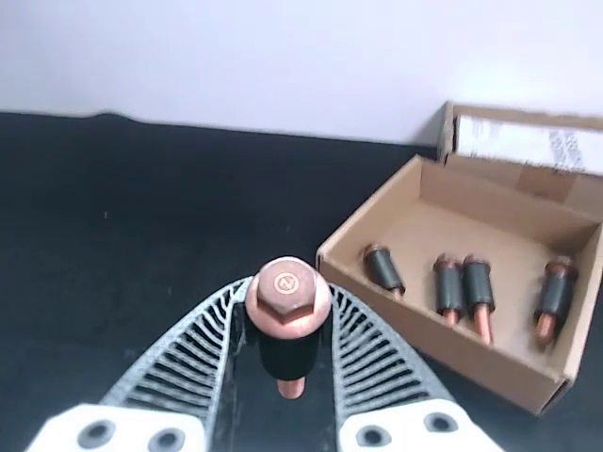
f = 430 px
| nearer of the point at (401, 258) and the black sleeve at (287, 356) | The black sleeve at (287, 356) |
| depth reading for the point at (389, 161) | 45cm |
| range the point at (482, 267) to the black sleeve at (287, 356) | 22cm |
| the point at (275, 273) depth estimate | 12cm |
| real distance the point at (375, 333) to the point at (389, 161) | 37cm |
